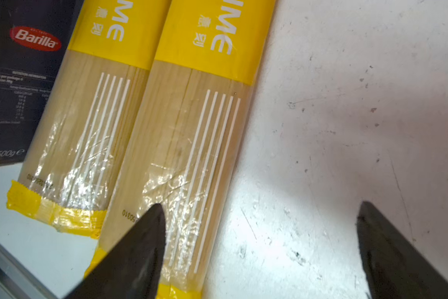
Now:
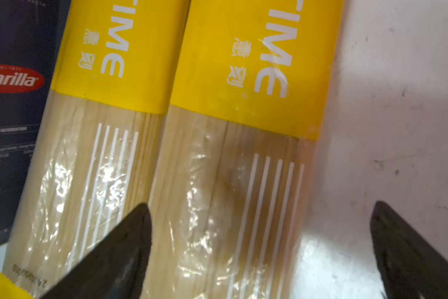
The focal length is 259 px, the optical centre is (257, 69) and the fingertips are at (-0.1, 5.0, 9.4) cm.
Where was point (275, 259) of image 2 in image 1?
[214, 163]
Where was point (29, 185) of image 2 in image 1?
[45, 116]
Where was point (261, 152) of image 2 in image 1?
[212, 88]
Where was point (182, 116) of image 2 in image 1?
[162, 65]
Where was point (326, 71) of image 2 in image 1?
[259, 40]
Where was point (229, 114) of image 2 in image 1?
[193, 64]
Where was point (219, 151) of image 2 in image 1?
[184, 88]
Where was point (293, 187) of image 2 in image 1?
[231, 113]
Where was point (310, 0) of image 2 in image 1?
out of view
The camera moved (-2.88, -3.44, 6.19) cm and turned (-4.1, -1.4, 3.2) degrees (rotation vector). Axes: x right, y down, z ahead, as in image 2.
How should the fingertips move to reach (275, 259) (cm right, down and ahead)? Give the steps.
Match in image 1: (214, 163)
Lens distortion: small
With the camera's turn undone = (214, 163) rotated by (4.1, 1.4, -3.2) degrees = (226, 144)
Parallax in y = 144 - 259 = -115 px
Pixels from centre = 144 - 69 = 75 px
Depth = (focal length · move down - pixels from centre · move ahead) / parallax = (259 · (-3.44) - 75 · 6.19) / (-115) = (-890.96 - 464.25) / (-115) = -1355.21 / (-115) = 11.8 cm
Right of the camera ≈ 0.9 cm
Down from the camera ≈ 8.1 cm
Offset = (right, down, depth) - fingertips = (0.9, 8.1, 11.8) - (-0.1, 5.0, 9.4) = (1.0, 3.1, 2.4) cm
If I closed now, would that point be between the fingertips? no
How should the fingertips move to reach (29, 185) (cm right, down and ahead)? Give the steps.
Match in image 1: (45, 116)
Lens distortion: small
With the camera's turn undone = (45, 116) rotated by (4.1, 1.4, -3.2) degrees = (60, 108)
Parallax in y = 108 - 185 = -77 px
Pixels from centre = 108 - 69 = 39 px
Depth = (focal length · move down - pixels from centre · move ahead) / parallax = (259 · (-3.44) - 39 · 6.19) / (-77) = (-890.96 - 241.41) / (-77) = -1132.37 / (-77) = 14.7 cm
Right of the camera ≈ -12.9 cm
Down from the camera ≈ 6.2 cm
Offset = (right, down, depth) - fingertips = (-12.9, 6.2, 14.7) - (-0.1, 5.0, 9.4) = (-12.8, 1.2, 5.3) cm
If I closed now, would that point be between the fingertips? no
